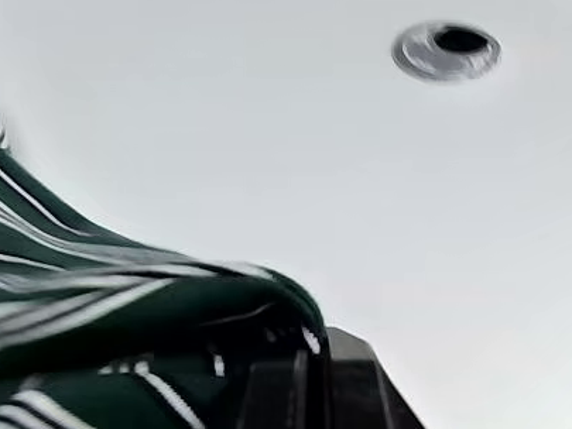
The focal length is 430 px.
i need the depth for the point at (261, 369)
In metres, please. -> 0.071 meters
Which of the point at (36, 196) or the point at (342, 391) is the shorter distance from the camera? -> the point at (342, 391)
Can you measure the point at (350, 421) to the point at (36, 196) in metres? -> 0.179 meters
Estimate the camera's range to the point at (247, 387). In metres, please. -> 0.067 meters
